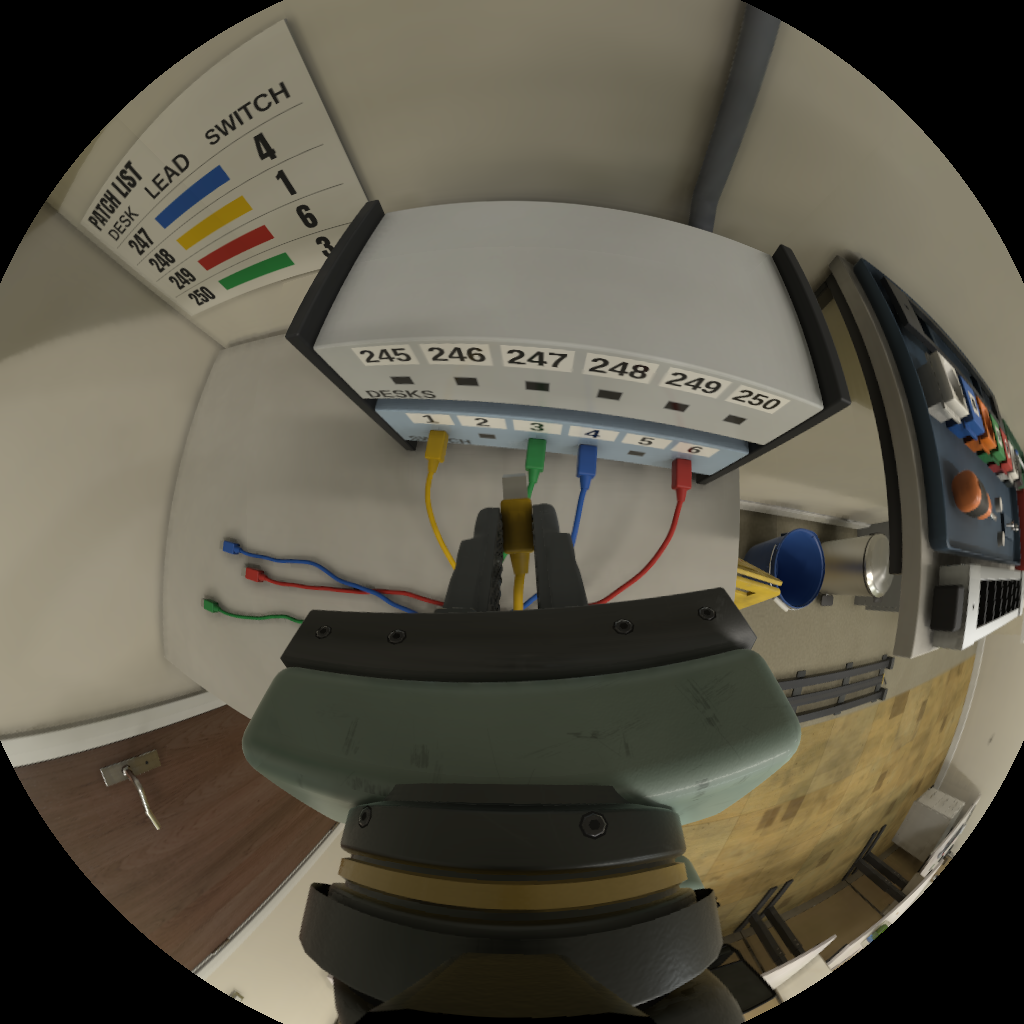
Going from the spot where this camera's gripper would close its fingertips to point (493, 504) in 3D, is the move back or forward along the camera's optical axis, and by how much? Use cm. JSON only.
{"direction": "forward", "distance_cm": 16.9}

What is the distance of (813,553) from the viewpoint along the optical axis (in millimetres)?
900

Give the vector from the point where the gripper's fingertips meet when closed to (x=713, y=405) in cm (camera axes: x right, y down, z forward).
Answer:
(11.5, -6.8, 0.3)

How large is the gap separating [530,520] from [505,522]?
0.012m

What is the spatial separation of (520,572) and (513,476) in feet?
0.152

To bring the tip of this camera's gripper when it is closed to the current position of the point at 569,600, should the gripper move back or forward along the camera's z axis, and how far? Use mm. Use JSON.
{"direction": "back", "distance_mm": 69}

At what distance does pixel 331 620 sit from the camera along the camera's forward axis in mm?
75

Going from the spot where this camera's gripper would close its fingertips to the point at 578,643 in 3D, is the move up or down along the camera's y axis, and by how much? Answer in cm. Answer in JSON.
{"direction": "down", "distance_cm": 2.1}

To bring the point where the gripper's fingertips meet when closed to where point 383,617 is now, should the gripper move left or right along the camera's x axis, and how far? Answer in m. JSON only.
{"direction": "left", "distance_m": 0.034}

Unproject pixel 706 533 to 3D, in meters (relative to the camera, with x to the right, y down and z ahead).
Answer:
(0.203, 0.022, 0.313)

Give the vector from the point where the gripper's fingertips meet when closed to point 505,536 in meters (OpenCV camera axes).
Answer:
(-0.006, 0.006, -0.006)

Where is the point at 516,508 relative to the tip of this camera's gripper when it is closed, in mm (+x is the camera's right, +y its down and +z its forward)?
(-1, -7, -5)

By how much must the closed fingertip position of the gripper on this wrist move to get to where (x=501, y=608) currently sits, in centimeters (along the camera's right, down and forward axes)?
(-1.3, 8.7, 15.3)

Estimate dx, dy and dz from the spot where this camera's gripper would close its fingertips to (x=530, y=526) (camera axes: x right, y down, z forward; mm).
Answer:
(6, 1, -6)

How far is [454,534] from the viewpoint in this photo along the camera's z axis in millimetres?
331

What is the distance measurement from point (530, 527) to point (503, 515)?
1.4 cm

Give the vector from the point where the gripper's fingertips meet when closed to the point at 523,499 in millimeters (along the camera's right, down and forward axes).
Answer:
(3, -12, -4)

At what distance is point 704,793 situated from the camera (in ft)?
0.114

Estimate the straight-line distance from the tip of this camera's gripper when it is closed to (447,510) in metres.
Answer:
0.184

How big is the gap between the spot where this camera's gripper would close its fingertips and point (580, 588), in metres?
0.069
